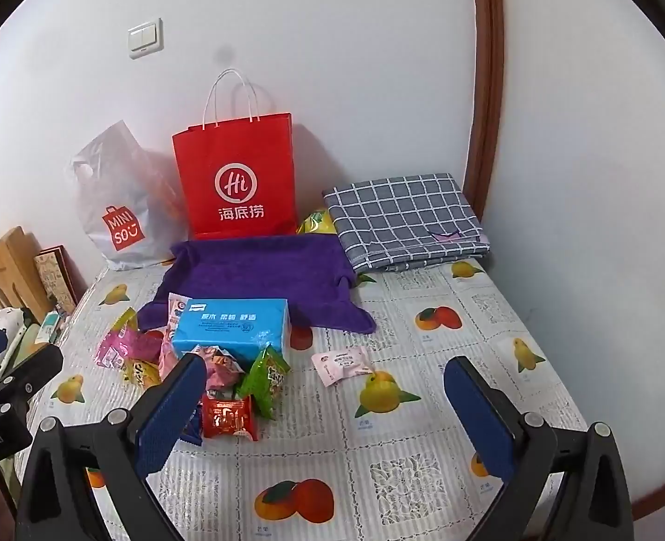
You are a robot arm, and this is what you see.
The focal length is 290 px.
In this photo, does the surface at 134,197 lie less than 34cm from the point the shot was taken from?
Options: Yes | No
No
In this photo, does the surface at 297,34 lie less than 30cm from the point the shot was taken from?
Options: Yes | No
No
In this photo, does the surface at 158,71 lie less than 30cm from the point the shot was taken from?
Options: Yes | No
No
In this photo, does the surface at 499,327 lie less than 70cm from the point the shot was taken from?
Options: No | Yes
Yes
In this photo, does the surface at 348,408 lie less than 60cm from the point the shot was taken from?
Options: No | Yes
Yes
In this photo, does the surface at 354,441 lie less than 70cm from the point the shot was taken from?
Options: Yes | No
Yes
